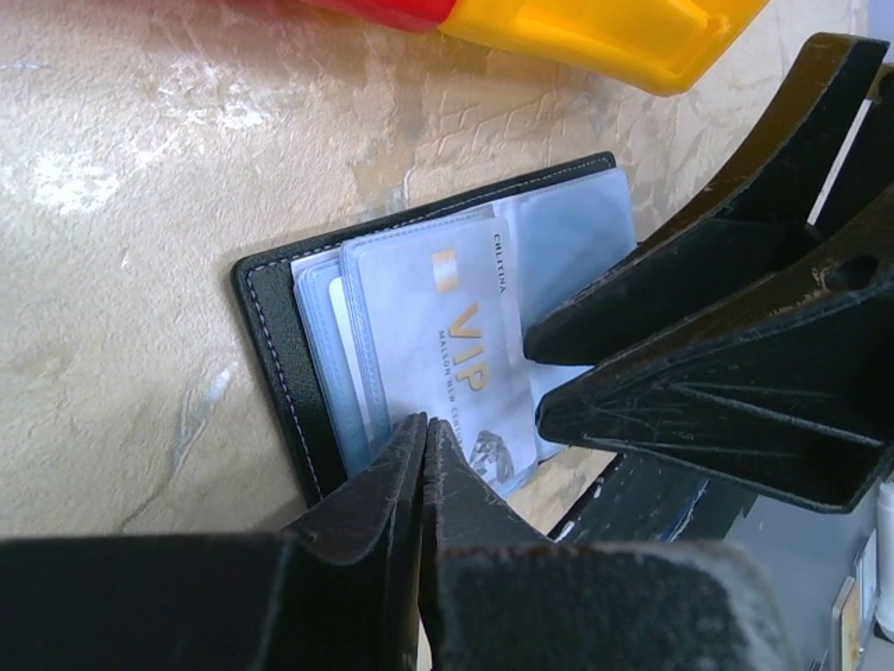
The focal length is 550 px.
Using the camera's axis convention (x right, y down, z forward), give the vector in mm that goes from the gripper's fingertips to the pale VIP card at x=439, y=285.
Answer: [4, -40, 5]
